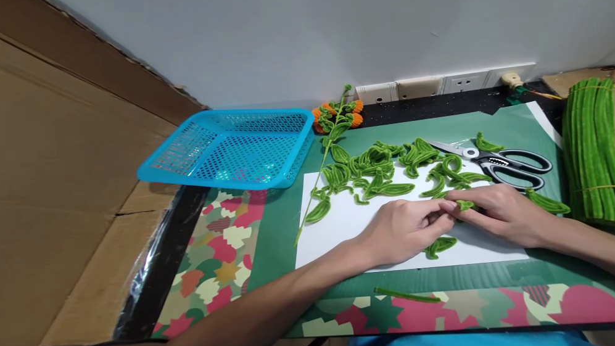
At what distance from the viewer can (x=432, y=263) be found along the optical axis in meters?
0.211

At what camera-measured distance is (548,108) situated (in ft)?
0.764

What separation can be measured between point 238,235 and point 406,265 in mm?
264

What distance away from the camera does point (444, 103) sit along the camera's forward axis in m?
0.340

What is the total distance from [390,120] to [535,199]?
11.83 inches

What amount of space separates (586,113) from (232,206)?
598 mm

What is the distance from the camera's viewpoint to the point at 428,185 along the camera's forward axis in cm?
26.4

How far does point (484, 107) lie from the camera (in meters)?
0.292

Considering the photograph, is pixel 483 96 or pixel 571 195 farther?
pixel 483 96

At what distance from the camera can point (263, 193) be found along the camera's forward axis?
1.283 feet

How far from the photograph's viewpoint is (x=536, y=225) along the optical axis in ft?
0.446

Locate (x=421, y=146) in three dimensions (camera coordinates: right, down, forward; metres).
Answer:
(0.192, -0.062, 0.299)

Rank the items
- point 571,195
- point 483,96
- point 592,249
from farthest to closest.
point 483,96 → point 571,195 → point 592,249

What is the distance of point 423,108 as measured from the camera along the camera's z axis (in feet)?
1.158

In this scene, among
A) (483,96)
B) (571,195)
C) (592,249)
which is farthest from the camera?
(483,96)

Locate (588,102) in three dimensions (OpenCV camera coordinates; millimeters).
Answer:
(404, -143, 172)

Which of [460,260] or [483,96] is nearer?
[460,260]

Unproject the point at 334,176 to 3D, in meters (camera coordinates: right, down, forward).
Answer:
(0.045, 0.007, 0.331)

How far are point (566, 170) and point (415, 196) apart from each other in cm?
22.3

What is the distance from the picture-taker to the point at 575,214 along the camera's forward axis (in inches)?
5.81

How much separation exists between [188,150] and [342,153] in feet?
1.048

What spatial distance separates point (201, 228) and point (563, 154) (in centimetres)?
59.7
